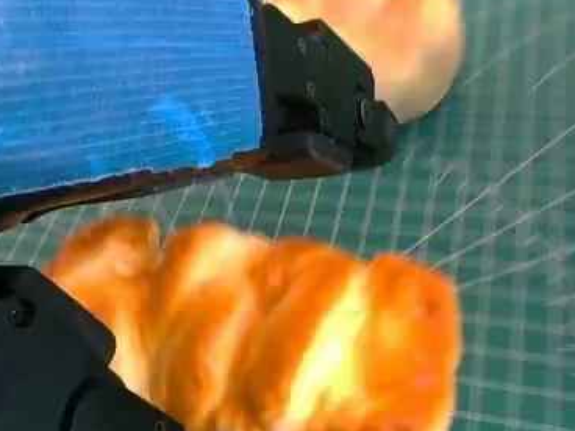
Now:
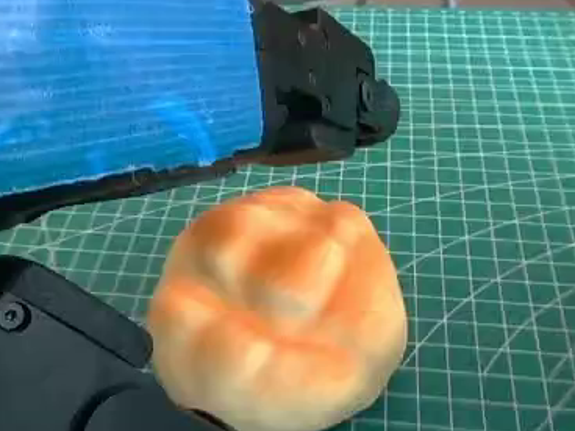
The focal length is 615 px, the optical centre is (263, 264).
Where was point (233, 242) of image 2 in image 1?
out of view
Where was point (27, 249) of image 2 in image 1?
hidden
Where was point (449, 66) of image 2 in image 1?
out of view
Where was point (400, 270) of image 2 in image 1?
[471, 19]
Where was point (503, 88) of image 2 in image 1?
out of view
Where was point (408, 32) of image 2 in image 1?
out of view
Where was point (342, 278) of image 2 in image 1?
out of view
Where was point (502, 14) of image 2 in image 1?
out of view
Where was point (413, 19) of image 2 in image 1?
out of view
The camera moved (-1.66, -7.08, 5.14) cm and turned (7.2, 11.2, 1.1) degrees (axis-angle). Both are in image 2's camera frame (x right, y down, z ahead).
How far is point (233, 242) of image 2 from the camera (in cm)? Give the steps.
In image 1: out of view, so can't triangulate
Depth ≈ 17.0 cm
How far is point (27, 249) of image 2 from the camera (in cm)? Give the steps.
In image 1: hidden, so can't triangulate
Depth ≈ 23.6 cm
